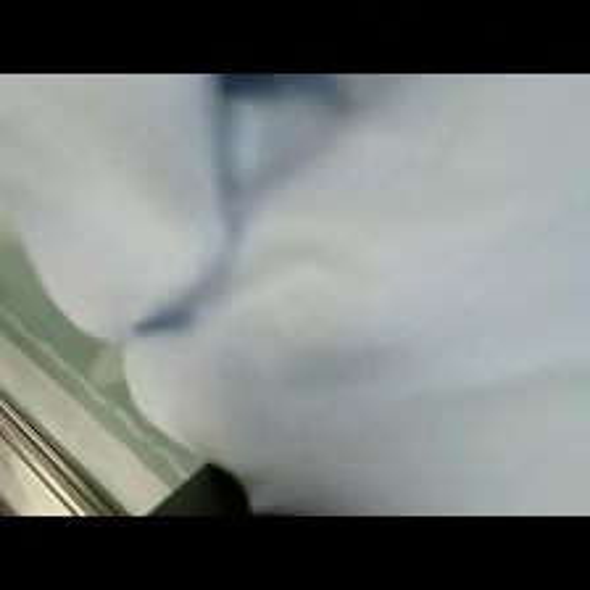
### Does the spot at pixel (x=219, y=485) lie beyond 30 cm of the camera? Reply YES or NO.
NO

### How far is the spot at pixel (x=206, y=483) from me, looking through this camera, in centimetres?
~14.7 cm

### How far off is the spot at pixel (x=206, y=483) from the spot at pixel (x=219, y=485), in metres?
~0.004 m

